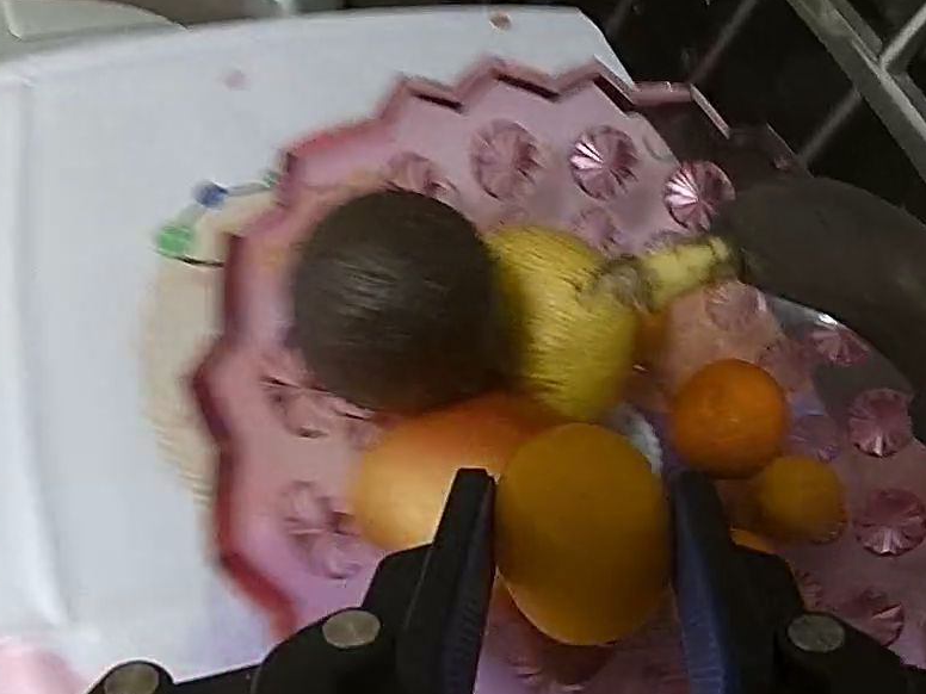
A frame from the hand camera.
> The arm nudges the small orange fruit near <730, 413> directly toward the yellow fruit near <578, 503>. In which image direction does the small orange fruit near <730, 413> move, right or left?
left
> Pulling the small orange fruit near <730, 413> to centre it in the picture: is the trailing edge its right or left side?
right
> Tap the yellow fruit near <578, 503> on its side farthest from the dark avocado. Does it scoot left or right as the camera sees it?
left
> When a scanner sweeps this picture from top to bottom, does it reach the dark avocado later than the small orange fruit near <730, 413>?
no
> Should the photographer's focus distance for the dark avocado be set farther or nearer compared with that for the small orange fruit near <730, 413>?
nearer
